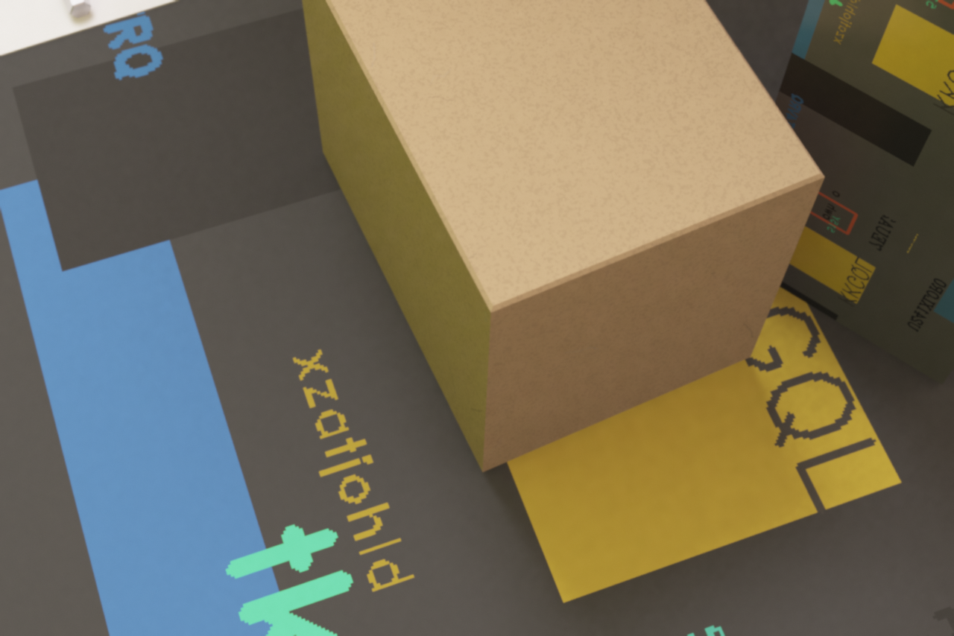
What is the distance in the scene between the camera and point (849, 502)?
35.1 cm

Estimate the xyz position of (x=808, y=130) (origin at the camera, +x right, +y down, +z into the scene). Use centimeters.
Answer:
(7.3, -4.1, 32.3)

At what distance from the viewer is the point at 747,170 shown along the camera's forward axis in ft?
0.965

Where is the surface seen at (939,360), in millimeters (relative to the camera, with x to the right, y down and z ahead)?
(112, 10, 358)

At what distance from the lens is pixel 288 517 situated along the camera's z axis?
0.347 metres

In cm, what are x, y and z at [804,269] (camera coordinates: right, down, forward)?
(8.1, -1.2, 36.4)

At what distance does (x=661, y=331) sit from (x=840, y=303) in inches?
2.50

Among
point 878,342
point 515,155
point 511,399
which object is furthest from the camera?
point 878,342

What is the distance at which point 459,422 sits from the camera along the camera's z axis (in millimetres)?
356

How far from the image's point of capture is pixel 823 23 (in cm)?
29.4

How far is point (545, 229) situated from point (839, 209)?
8.6cm

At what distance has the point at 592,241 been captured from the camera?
28.6cm

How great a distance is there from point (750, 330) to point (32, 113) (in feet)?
0.657

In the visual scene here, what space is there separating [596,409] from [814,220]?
0.223 feet

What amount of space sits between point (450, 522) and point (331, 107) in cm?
10.4

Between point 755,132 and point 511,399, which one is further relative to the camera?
point 511,399

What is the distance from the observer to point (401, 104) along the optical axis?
0.300 m

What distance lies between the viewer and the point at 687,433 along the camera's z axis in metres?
0.359

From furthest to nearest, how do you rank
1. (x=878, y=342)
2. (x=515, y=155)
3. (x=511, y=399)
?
(x=878, y=342), (x=511, y=399), (x=515, y=155)

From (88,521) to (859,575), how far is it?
0.593 feet

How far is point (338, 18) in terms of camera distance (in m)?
0.311

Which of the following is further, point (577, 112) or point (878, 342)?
point (878, 342)
